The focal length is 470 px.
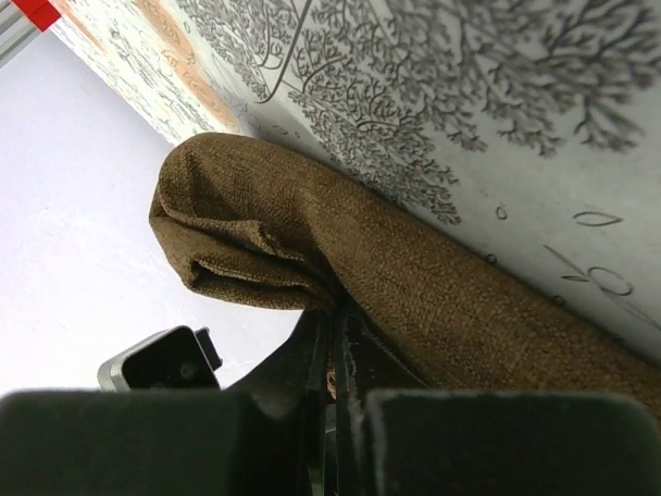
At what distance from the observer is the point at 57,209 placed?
0.566m

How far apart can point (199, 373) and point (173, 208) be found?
0.118 m

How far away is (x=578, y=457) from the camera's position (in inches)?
1.20

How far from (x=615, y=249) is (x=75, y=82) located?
65.3 cm

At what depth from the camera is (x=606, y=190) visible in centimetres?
5.5

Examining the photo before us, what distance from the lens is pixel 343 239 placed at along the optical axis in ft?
0.383

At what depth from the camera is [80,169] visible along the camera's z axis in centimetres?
57.2

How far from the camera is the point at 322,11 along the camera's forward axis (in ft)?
0.233

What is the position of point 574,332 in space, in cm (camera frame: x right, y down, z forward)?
(4.4, 1.5, 8.3)

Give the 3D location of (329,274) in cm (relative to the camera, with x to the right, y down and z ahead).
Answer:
(0.0, 0.7, 13.1)

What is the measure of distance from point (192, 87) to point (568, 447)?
191 millimetres

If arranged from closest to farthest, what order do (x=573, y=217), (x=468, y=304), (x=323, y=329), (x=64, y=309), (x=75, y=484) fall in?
(x=75, y=484), (x=573, y=217), (x=468, y=304), (x=323, y=329), (x=64, y=309)

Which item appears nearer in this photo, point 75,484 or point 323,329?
point 75,484

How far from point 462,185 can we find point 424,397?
0.182 ft

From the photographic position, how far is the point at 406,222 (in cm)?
11.1

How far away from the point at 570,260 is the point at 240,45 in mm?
84

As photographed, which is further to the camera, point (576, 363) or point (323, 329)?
point (323, 329)

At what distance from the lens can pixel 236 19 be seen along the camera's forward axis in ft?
0.322

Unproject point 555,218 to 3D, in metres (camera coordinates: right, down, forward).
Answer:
(0.033, -0.004, 0.068)

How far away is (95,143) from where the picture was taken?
0.575 metres

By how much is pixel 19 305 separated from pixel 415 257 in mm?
597

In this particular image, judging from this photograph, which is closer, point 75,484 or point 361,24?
point 75,484

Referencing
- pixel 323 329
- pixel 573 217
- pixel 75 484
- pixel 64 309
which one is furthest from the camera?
pixel 64 309
